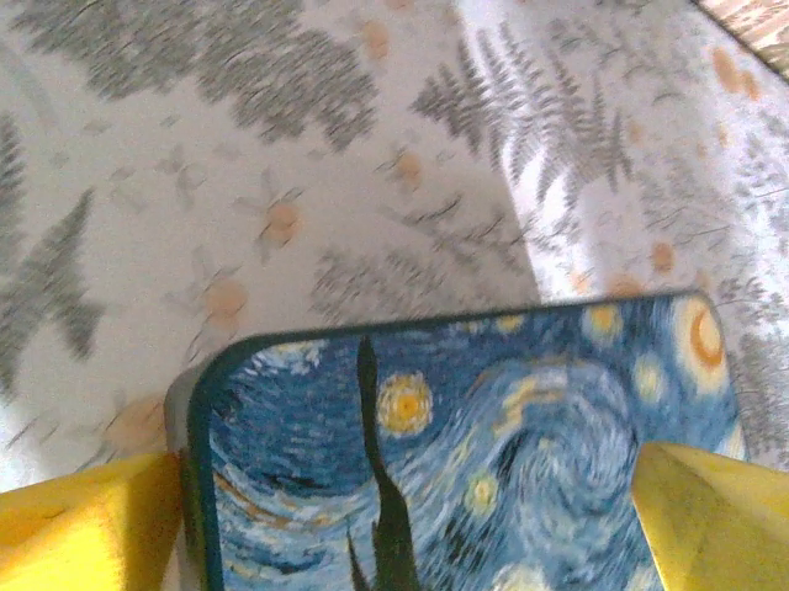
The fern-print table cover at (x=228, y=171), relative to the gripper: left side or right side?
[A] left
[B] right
A
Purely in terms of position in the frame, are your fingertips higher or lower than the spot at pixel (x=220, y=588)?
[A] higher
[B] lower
A
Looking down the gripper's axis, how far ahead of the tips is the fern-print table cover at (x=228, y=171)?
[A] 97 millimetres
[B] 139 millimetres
A
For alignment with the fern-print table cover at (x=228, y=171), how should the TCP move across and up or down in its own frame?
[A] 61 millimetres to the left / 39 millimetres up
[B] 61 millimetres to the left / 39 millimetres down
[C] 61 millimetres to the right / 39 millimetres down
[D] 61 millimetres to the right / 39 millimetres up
A
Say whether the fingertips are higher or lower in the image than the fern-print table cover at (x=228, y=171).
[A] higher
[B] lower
B
